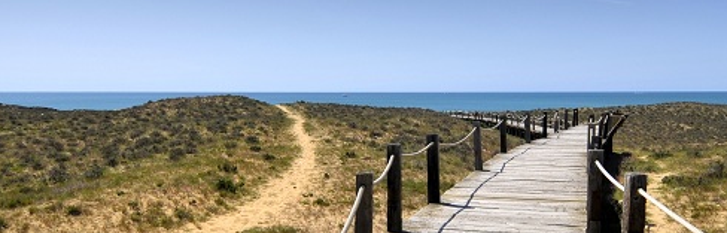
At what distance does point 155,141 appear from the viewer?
88.4 ft

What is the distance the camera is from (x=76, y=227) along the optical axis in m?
13.2

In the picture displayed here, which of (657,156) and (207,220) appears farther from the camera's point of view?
(657,156)

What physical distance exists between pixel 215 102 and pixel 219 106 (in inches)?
91.9

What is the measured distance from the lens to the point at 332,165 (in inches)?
849

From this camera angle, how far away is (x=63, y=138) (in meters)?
27.8

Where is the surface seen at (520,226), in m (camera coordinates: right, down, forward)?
(2.10, 1.46, 7.52)

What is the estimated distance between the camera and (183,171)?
1930 centimetres

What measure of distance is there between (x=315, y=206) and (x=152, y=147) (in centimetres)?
1216

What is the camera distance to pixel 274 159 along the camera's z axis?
74.3 feet

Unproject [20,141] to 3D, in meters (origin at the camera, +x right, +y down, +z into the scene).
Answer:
(-15.04, 1.12, 26.07)

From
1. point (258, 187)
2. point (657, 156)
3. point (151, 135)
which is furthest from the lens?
point (151, 135)

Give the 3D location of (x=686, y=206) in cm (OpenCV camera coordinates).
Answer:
(769, 215, 1329)

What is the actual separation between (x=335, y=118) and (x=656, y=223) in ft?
91.3

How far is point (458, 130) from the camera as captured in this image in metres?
37.7

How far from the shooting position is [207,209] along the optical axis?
1511 cm

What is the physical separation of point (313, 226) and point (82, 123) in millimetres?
26266

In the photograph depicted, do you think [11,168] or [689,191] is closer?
[689,191]

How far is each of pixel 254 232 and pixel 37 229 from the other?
4.66 meters

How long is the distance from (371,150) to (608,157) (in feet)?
35.1

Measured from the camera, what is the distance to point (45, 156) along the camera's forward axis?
886 inches

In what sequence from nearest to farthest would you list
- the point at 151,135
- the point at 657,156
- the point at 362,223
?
the point at 362,223 < the point at 657,156 < the point at 151,135

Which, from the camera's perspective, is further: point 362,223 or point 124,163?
point 124,163
